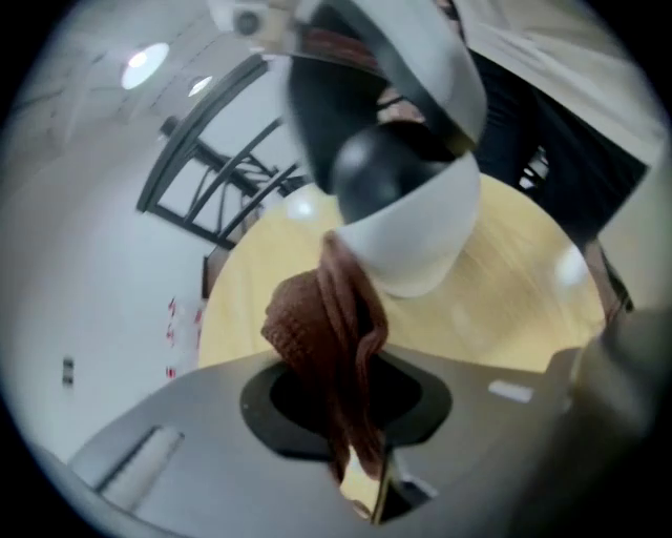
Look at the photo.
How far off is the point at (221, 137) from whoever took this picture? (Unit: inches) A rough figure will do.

71

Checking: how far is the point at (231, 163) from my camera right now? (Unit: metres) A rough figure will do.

0.46

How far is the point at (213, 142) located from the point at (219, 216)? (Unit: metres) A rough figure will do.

2.40

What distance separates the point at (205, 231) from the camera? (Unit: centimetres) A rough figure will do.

59

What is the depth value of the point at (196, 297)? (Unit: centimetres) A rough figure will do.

132

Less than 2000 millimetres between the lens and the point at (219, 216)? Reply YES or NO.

YES

